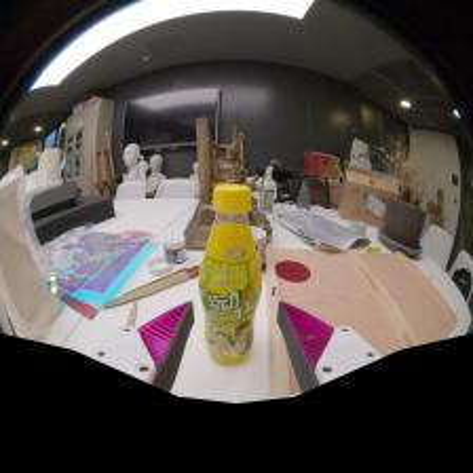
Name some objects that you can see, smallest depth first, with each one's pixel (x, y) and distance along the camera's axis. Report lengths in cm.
yellow bottle: [231, 277]; 15.0 cm
small glass jar: [174, 248]; 42.6 cm
wooden board: [203, 136]; 52.4 cm
cardboard box: [357, 184]; 79.8 cm
white chair: [169, 188]; 152.1 cm
white chair: [129, 188]; 164.2 cm
cardboard box: [315, 163]; 196.1 cm
white plaster bust: [131, 157]; 202.8 cm
black television: [167, 119]; 208.2 cm
white plaster bust: [155, 178]; 223.2 cm

